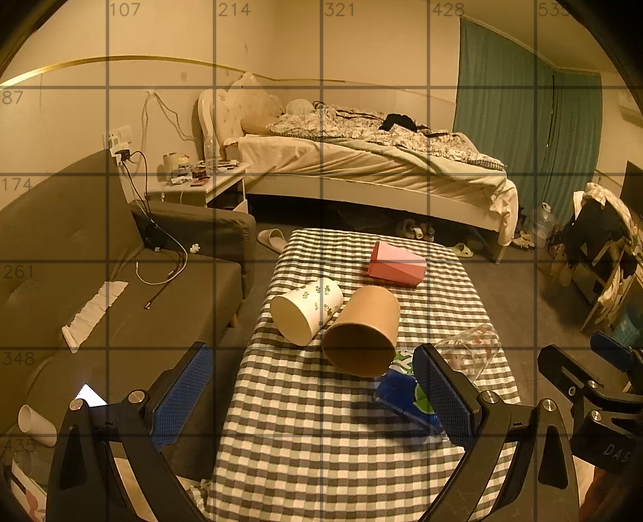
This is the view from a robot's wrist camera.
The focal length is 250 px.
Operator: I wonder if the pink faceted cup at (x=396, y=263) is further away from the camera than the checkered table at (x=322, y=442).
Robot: yes
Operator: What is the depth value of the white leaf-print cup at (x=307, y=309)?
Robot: about 0.288 metres
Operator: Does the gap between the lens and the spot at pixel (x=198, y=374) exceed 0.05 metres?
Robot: yes
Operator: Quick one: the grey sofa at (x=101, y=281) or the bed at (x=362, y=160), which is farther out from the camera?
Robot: the bed
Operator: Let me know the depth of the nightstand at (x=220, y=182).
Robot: about 1.030 metres
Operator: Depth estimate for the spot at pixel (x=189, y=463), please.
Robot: about 0.506 metres
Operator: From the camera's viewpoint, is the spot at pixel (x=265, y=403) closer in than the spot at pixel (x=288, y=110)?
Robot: yes
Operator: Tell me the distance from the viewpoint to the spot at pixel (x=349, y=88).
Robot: about 2.113 metres
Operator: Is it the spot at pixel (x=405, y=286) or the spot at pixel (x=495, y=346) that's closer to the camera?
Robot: the spot at pixel (x=495, y=346)
